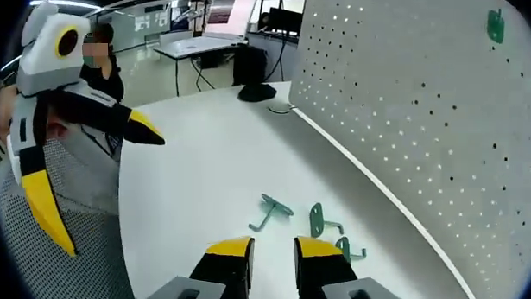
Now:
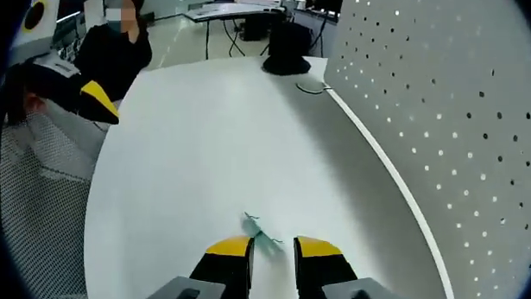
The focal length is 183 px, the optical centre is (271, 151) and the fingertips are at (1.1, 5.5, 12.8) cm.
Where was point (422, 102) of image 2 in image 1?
[374, 112]
